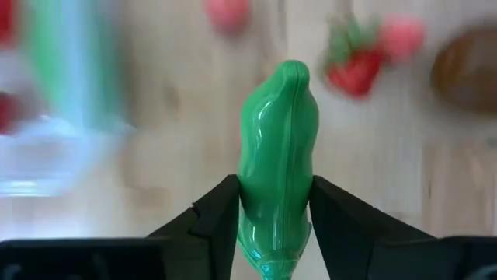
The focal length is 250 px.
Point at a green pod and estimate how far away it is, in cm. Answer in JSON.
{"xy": [280, 113], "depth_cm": 9.4}
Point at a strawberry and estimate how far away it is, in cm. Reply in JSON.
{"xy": [352, 76], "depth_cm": 15.1}
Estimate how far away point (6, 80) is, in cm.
21.4
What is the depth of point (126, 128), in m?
0.206
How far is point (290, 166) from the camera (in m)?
0.097
